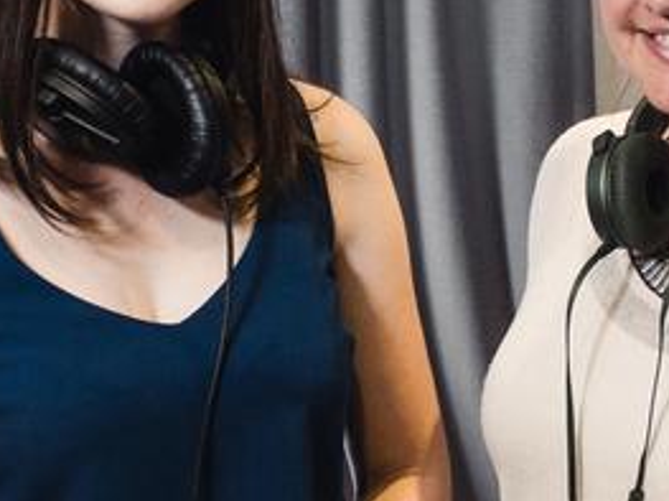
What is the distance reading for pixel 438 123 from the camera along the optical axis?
110 inches

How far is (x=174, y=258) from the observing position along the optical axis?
46.4 inches

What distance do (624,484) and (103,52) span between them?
1.73ft

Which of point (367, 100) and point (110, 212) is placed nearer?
point (110, 212)

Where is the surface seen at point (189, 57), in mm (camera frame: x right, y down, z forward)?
(-110, -147, 1127)

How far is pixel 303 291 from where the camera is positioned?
119 centimetres

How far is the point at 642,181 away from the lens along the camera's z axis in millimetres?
1145

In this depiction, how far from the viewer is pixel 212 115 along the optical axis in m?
1.11

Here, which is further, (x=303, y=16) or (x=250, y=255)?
(x=303, y=16)

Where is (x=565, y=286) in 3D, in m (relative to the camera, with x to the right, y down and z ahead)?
(0.20, 0.03, 1.29)

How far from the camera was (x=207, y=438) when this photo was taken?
113 centimetres

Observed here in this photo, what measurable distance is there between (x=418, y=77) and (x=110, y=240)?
166cm

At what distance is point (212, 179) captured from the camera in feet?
3.74

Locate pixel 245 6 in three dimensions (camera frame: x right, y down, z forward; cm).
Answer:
(-7, -21, 125)

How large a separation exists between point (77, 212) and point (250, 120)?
0.55ft

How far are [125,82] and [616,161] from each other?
1.24 ft

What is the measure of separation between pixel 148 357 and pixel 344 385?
0.56ft

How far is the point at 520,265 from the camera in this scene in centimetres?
284

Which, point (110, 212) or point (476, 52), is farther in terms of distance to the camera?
point (476, 52)

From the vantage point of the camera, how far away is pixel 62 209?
45.6 inches

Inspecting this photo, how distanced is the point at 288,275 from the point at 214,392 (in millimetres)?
120
